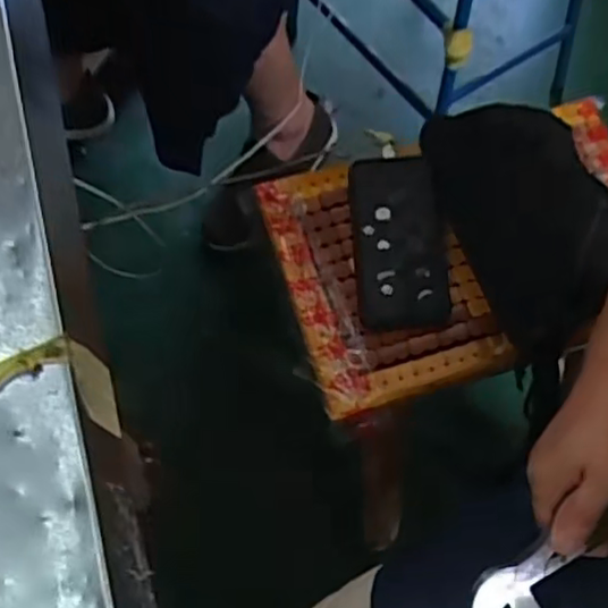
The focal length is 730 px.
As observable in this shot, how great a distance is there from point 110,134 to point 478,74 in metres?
0.634

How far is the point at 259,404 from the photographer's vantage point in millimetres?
1274

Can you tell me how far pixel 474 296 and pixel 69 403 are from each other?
399 mm

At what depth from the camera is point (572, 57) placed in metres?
1.447

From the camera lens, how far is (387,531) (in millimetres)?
1000

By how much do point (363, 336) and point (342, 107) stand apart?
0.922 m

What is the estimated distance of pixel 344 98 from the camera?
1477mm

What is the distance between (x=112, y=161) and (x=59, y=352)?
1.099m

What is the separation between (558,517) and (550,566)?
0.106ft

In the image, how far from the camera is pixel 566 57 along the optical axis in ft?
4.687

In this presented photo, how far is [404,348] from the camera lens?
2.092 ft

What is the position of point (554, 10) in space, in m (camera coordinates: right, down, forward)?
(0.613, -0.699, 1.850)

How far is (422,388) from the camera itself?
62.0 cm

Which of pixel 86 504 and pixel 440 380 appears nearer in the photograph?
pixel 86 504

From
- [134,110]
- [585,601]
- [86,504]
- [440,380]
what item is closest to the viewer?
[86,504]

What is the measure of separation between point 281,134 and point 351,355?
703 millimetres

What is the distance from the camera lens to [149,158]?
1.439 metres

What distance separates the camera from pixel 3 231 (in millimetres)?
409

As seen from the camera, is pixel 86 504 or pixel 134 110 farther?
pixel 134 110

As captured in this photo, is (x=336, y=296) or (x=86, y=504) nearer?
(x=86, y=504)

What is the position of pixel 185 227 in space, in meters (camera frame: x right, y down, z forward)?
(-0.193, -0.121, 1.301)

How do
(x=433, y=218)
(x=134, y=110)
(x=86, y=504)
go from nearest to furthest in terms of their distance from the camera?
(x=86, y=504), (x=433, y=218), (x=134, y=110)

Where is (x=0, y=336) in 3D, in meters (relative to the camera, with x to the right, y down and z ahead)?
(-0.147, 0.018, 0.382)
